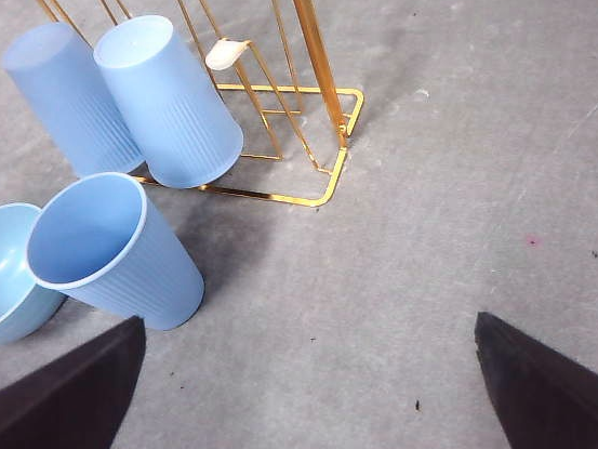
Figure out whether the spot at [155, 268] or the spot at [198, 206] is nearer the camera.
The spot at [155, 268]
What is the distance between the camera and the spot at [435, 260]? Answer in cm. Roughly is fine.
34 cm
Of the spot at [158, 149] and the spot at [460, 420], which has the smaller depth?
The spot at [460, 420]
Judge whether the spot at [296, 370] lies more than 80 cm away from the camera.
No
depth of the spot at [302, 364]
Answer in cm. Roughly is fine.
33 cm
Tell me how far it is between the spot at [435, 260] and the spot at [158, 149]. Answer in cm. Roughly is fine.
21 cm
